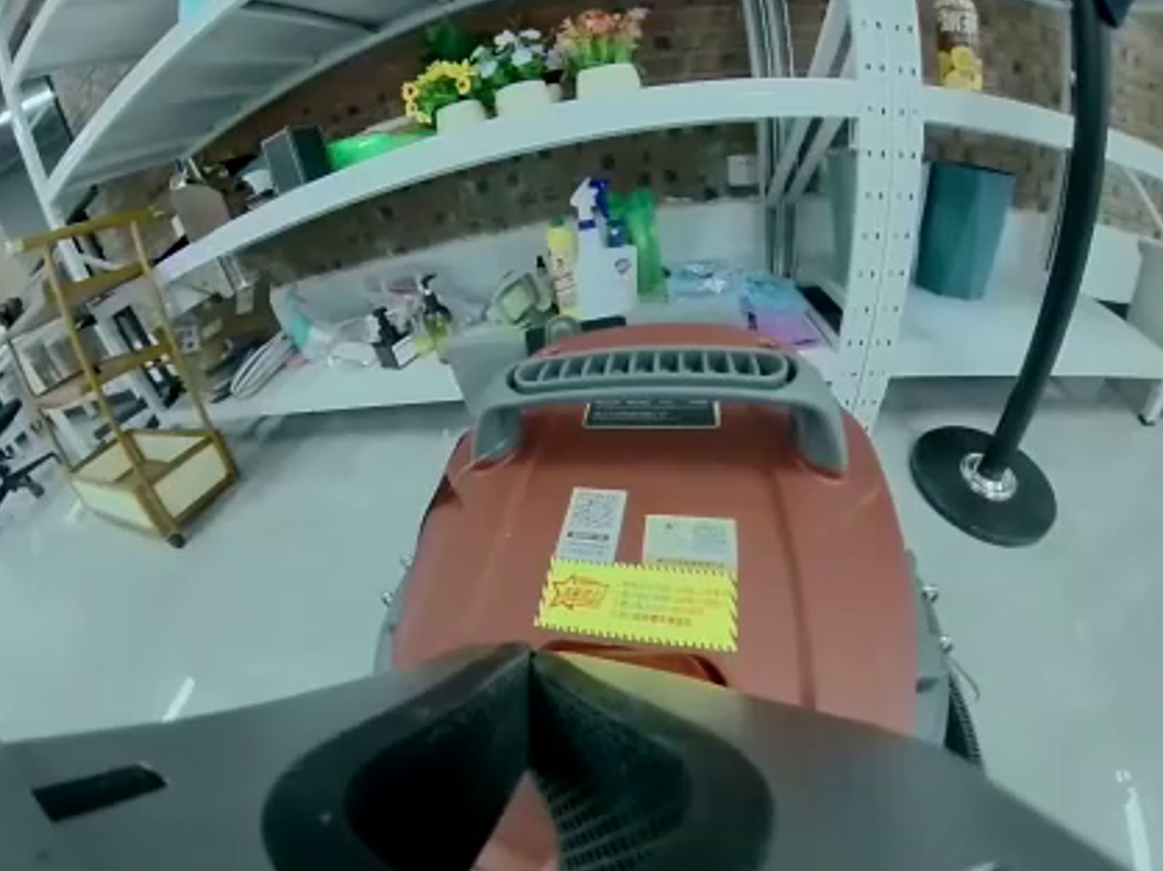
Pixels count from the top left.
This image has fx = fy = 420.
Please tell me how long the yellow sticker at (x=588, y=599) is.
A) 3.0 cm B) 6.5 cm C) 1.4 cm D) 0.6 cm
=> B
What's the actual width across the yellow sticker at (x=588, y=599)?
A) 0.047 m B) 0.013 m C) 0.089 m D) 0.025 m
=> D
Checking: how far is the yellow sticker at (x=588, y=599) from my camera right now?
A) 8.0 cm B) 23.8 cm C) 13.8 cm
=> C
